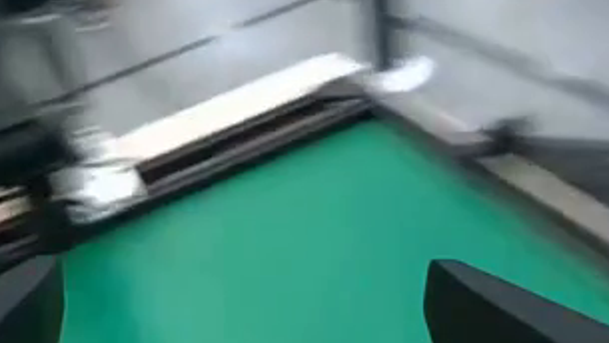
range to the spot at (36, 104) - 22.3 inches
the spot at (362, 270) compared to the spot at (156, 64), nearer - The spot at (362, 270)
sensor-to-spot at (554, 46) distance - 102.3 inches
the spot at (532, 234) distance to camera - 22.0 inches
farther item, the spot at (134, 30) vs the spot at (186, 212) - The spot at (134, 30)
